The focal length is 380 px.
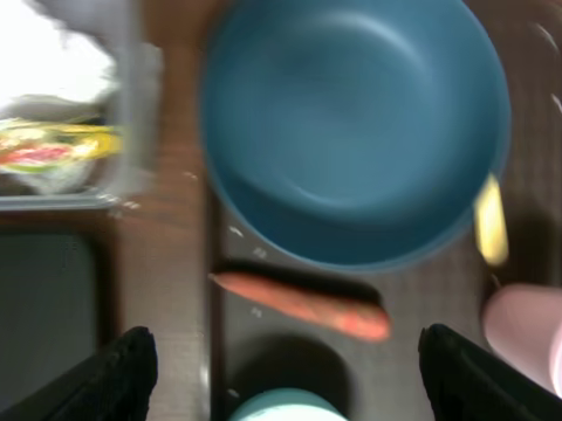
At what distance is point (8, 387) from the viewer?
0.268m

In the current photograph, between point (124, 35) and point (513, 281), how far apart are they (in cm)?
34.9

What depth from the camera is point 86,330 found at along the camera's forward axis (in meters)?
0.272

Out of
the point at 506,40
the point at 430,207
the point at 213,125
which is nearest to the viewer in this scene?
the point at 213,125

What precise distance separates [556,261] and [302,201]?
8.49 inches

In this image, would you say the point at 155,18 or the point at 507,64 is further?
the point at 507,64

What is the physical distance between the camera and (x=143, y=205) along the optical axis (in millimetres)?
279

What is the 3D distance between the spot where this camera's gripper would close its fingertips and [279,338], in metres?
0.200

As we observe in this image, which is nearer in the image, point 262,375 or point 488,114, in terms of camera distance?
point 488,114

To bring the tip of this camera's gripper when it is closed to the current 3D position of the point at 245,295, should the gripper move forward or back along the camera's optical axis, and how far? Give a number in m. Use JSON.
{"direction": "forward", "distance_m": 0.174}

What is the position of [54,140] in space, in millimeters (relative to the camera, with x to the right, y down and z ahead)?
(-143, -44, 240)

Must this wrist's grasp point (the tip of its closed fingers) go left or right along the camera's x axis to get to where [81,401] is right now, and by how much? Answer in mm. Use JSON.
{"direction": "left", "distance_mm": 34}

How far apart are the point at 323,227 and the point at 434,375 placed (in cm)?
20.0

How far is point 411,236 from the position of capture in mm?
259

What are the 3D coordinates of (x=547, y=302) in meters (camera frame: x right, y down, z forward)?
(0.174, 0.060, 0.244)

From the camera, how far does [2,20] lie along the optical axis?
0.221m

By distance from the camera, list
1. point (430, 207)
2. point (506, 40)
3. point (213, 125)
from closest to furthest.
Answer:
point (213, 125) → point (430, 207) → point (506, 40)

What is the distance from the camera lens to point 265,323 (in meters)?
0.284

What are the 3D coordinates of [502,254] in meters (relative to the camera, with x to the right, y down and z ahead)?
(0.174, 0.035, 0.295)

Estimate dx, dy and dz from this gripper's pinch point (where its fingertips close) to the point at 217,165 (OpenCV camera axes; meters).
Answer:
(-0.040, -0.062, 0.144)

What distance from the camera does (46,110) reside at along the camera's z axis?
0.238 metres

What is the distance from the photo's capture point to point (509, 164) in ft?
0.985

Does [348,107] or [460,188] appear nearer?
[460,188]

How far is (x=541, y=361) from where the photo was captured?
0.223 m

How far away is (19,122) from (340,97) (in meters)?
0.215

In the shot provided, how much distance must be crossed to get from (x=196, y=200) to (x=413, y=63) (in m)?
0.190

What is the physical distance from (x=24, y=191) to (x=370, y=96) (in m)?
0.257
